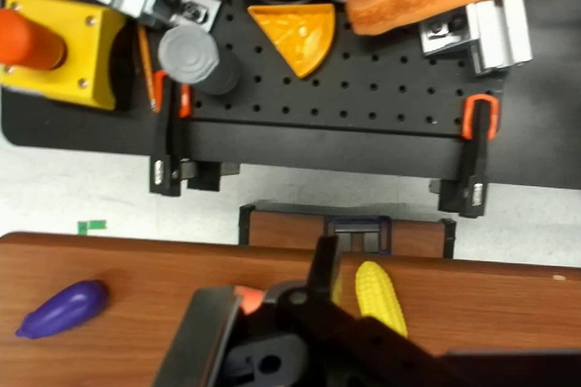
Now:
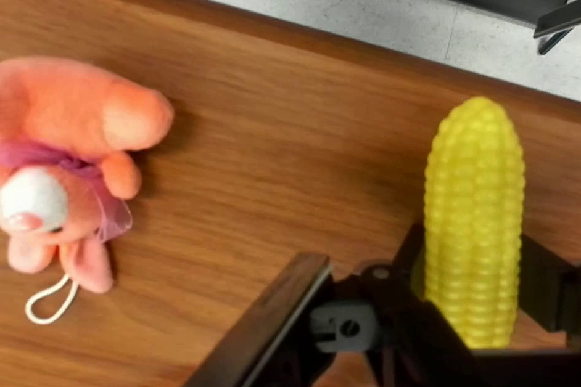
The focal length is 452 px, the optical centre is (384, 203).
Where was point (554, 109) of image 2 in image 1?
[417, 266]
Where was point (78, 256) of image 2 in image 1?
hidden
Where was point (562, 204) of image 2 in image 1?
[430, 303]
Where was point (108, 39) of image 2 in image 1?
[238, 274]
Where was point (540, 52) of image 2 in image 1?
hidden
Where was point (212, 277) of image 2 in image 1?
hidden
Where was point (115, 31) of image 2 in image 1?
[240, 271]
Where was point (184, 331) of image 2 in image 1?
out of view
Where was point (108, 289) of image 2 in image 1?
hidden
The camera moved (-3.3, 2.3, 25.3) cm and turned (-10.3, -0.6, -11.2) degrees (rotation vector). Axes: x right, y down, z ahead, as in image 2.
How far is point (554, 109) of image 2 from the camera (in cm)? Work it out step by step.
In image 1: (417, 266)
Lens distortion: small
Without the rotation = (417, 266) rotated by (10.3, 0.6, 11.2) degrees = (417, 190)
Shift in x = 417 - 554 = -137 px
Pixels from centre = 417 - 384 = 33 px
Depth = (focal length * move right - pixels from centre * move ahead) / shift = (452 * (-3.3) - 33 * 25.3) / (-137) = (-1491.6 - 834.9) / (-137) = -2326.5 / (-137) = 17.0 cm
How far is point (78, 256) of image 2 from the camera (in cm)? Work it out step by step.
In image 1: hidden, so can't triangulate
Depth ≈ 16.8 cm
